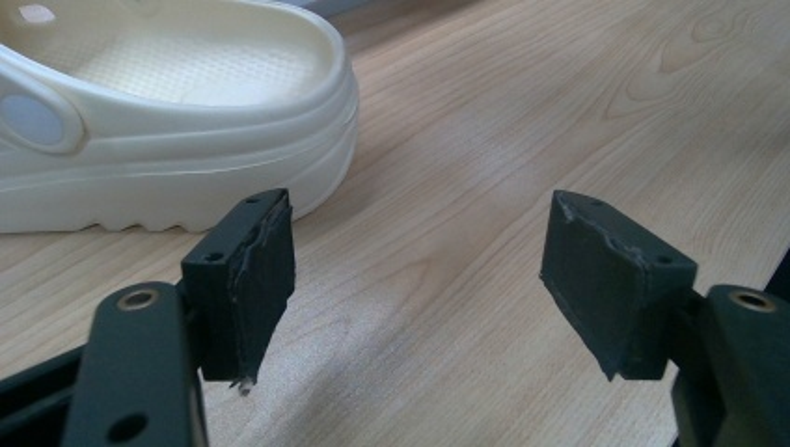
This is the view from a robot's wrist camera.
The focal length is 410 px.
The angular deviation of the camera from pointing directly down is 35 degrees.
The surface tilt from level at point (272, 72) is 31 degrees.
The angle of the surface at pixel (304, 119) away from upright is 21 degrees.
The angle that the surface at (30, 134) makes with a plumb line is 17 degrees.
